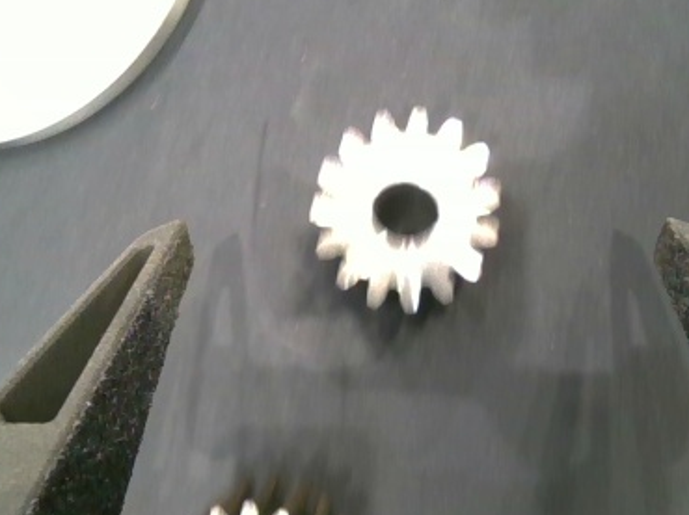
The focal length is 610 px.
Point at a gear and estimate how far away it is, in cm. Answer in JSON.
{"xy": [406, 244], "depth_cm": 13.4}
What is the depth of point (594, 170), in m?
0.15
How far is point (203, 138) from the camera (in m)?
0.16
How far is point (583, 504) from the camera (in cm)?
15.8
